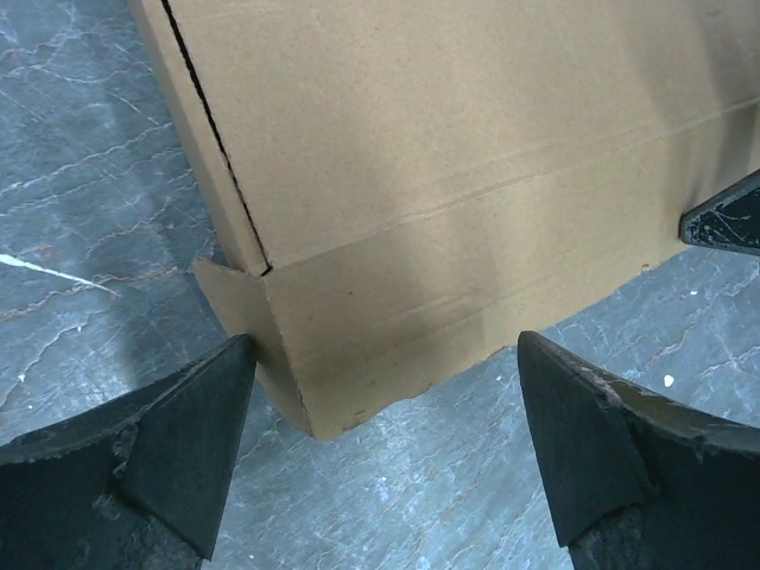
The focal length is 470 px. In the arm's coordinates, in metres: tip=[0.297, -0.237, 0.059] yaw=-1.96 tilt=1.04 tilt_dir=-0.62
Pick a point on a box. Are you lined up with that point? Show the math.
Box: at (434, 177)
Going straight down, the gripper lands at: (379, 344)
Gap right in the image ≈ 0.011 m
Gap up in the image ≈ 0.050 m
Image right, in the arm's axes = (cos(yaw), sin(yaw)) = (cos(-1.96), sin(-1.96)) = (-0.379, -0.925)
Image up, in the arm's axes = (-sin(yaw), cos(yaw)) = (0.925, -0.379)
Move = gap right × image right + gap up × image up = 0.011 × (-0.379, -0.925) + 0.050 × (0.925, -0.379) = (0.042, -0.029) m
New position = tip + move = (0.297, -0.237) + (0.042, -0.029) = (0.339, -0.266) m
Length of the move = √(0.042² + (-0.029)²) = 0.051 m
Lined up (within 0.02 m)? 0.051 ≥ 0.02, so no
